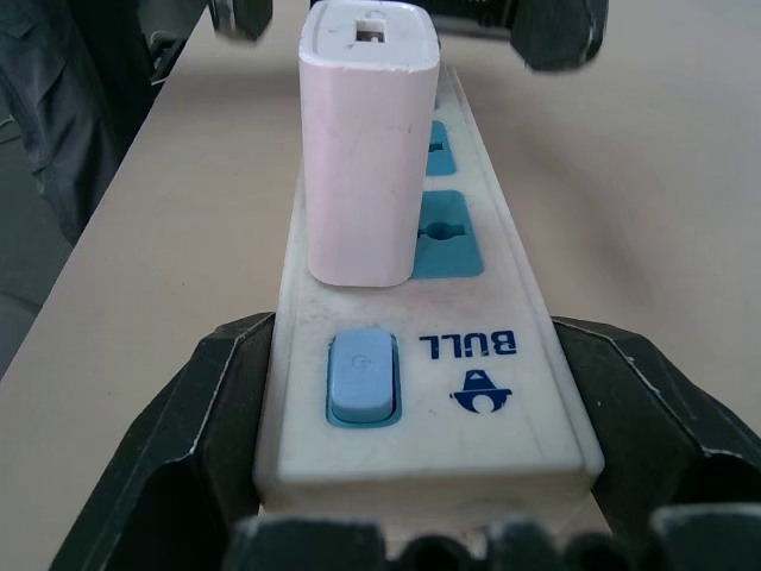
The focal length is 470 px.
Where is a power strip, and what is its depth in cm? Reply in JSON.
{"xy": [477, 381], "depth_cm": 8.3}
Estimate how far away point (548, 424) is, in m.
0.076
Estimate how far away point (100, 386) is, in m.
0.127
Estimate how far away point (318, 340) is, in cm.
8.9
